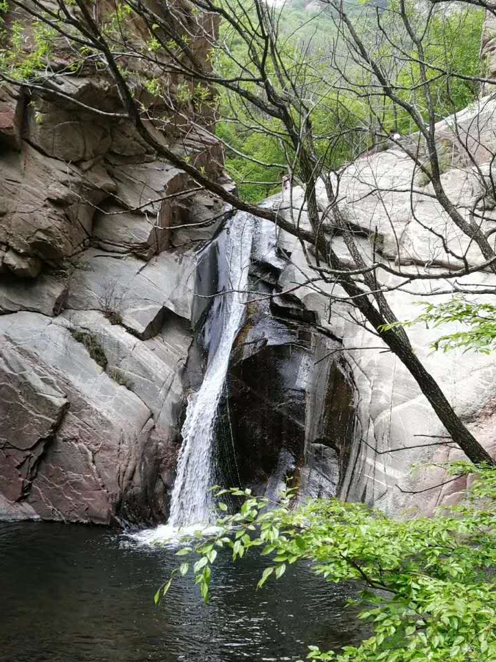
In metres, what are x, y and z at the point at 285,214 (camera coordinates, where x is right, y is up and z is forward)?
(0.94, 2.96, 16.36)

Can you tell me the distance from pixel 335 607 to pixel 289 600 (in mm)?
687

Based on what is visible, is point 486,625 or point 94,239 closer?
point 486,625

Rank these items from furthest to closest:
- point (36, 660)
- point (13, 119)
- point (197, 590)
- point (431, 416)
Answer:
point (13, 119) > point (431, 416) > point (197, 590) > point (36, 660)

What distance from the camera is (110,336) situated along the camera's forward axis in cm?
1575

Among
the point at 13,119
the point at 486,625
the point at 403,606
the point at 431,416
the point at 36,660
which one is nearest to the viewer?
the point at 486,625

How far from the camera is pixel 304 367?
14649 millimetres

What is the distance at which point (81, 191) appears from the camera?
655 inches

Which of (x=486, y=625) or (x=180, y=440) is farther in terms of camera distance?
(x=180, y=440)

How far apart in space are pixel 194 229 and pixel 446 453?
37.6 ft

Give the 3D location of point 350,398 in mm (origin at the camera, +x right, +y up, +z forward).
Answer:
(2204, -1479, 13523)

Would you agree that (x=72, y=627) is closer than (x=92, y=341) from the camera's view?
Yes

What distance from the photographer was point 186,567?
275cm

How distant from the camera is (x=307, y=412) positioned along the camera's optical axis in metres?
14.2

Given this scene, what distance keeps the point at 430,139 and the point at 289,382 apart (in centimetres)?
808

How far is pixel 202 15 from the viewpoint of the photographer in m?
12.3

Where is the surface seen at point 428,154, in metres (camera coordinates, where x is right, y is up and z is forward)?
(2.10, 2.04, 7.55)

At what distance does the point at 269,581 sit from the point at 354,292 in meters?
5.28

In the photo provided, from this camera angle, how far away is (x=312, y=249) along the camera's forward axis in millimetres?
6927

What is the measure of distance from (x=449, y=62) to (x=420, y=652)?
7539mm

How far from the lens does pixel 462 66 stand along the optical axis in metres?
19.8

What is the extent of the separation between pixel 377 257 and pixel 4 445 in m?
9.74

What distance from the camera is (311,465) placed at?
13.8 metres
